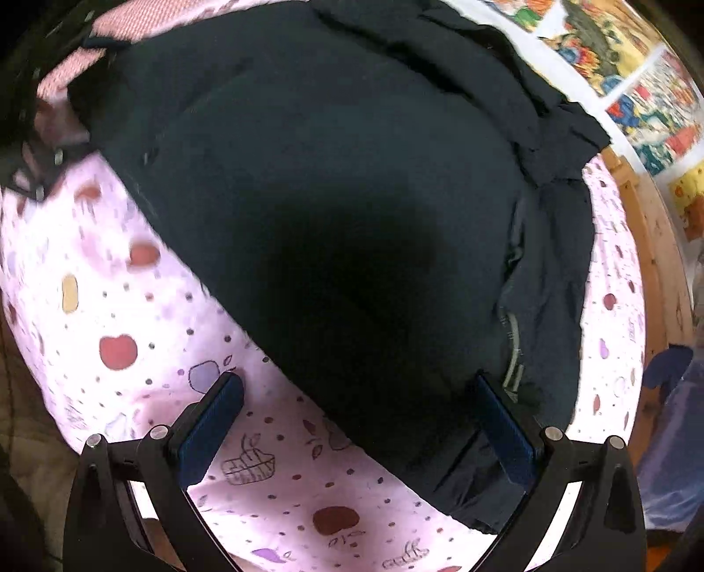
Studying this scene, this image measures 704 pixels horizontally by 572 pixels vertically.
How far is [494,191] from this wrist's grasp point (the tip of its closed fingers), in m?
0.142

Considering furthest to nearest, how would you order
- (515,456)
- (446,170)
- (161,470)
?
1. (446,170)
2. (515,456)
3. (161,470)

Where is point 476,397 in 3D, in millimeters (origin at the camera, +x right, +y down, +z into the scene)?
(55, 45, 107)

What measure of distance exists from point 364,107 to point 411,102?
1.38 inches

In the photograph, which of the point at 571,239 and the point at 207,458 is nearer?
the point at 207,458

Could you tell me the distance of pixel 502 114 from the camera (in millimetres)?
175

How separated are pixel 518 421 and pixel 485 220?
0.384 ft

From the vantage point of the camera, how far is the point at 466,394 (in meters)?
0.112

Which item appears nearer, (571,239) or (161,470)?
(161,470)

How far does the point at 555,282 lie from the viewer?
0.153 meters

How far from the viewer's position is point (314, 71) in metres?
0.132

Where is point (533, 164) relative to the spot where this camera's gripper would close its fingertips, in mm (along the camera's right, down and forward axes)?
(152, -149, 45)

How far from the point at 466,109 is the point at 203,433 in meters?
0.249

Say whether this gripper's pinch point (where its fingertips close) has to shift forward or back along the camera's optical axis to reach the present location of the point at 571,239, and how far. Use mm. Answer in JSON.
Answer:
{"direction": "forward", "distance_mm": 33}

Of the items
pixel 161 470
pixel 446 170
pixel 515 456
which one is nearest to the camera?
pixel 161 470

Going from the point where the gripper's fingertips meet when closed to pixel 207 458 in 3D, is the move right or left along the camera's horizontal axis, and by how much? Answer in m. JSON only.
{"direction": "left", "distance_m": 0.052}

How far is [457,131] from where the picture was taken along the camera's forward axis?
15.2 centimetres

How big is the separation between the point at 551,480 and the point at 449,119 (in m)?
0.203

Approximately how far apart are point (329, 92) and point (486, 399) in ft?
0.618

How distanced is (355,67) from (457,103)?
0.081m

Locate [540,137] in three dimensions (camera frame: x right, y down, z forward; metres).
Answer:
(0.182, -0.156, 0.184)

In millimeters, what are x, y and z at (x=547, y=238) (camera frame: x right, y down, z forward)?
(142, -43, 160)

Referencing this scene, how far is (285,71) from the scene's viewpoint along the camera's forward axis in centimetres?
12.9

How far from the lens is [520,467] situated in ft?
0.205

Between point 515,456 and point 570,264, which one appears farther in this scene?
point 570,264

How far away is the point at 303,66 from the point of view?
0.131m

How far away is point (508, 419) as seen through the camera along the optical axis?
0.078 metres
